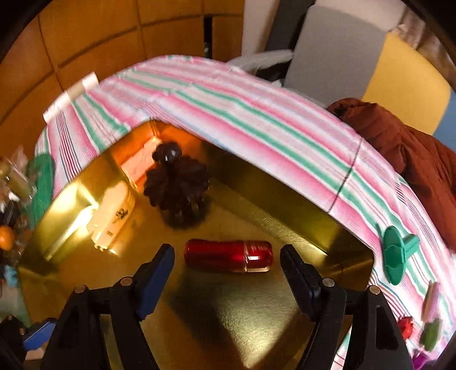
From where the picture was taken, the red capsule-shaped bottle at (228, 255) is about 12cm away.
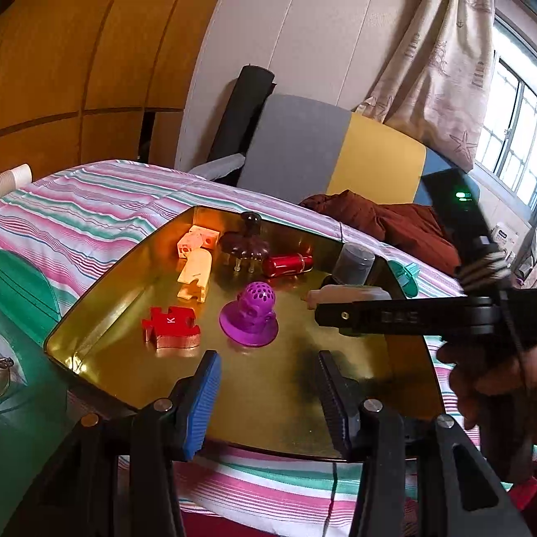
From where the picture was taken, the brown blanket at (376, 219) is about 56cm away.
